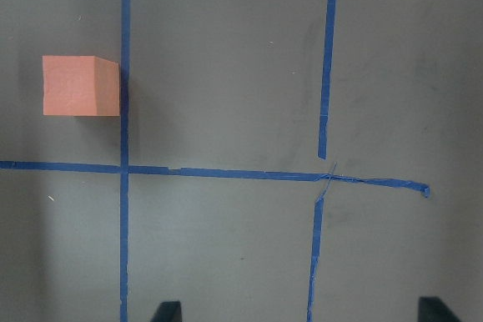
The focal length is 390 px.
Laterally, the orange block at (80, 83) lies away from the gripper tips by 21 cm left.
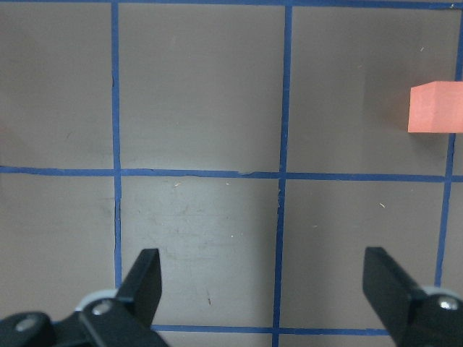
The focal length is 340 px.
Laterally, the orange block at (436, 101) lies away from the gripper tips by 23 cm right.
